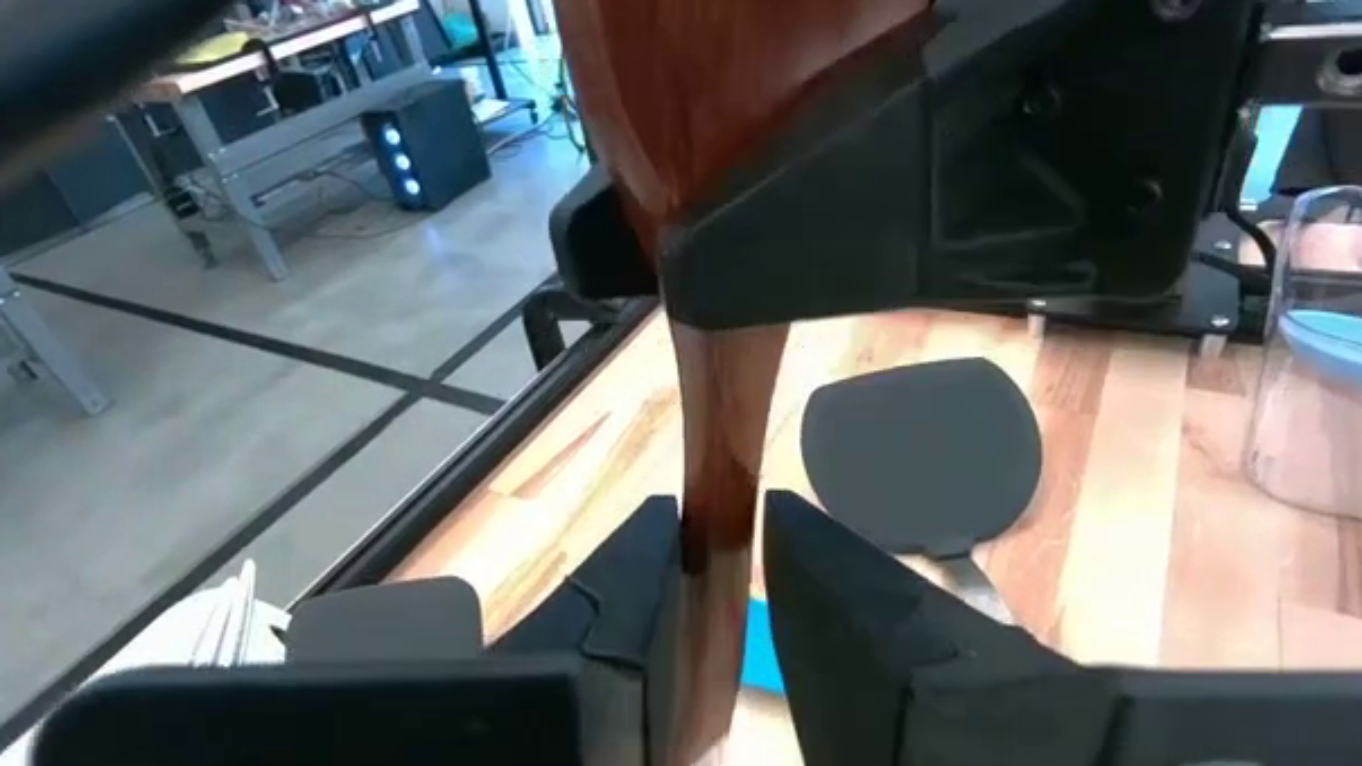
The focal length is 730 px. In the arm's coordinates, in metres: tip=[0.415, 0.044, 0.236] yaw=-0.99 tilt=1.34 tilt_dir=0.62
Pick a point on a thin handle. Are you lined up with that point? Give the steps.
Thin handle: pixel (712, 475)
Spot straight below the gripper: (729, 527)
Gap right in the image ≈ -0.001 m
Gap up in the image ≈ -0.009 m, after correcting for the viewing angle (in raw pixels, the point is above the landing spot)
Image right, in the arm's axes = (cos(yaw), sin(yaw)) = (cos(-0.99), sin(-0.99)) = (0.549, -0.836)
Image up, in the arm's axes = (-sin(yaw), cos(yaw)) = (0.836, 0.549)
Move = gap right × image right + gap up × image up = -0.001 × (0.549, -0.836) + (-0.009) × (0.836, 0.549) = (-0.008, -0.004) m
New position = tip + move = (0.415, 0.044) + (-0.008, -0.004) = (0.407, 0.040) m
Length of the move = √((-0.008)² + (-0.004)²) = 0.009 m
Lined up (within 0.02 m)? 0.009 < 0.02, so yes
